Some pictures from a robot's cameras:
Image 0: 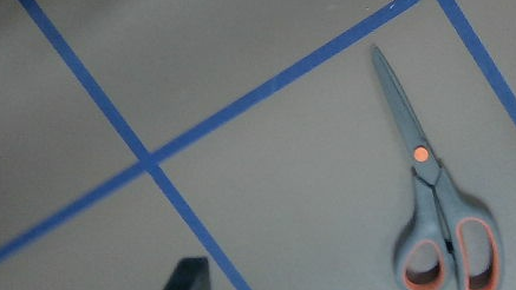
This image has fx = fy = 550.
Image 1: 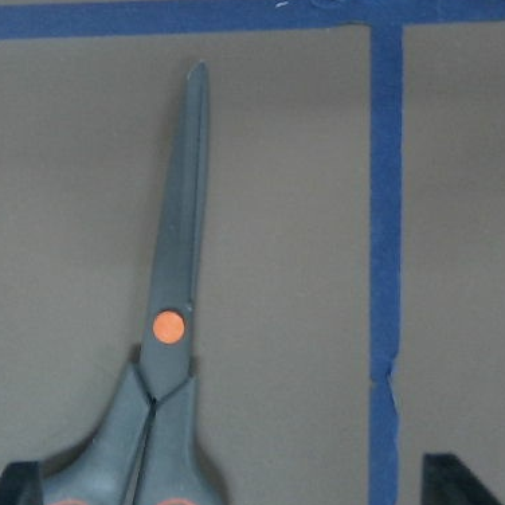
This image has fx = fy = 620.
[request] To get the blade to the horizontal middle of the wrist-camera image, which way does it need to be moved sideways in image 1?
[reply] right
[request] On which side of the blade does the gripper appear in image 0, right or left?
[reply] left
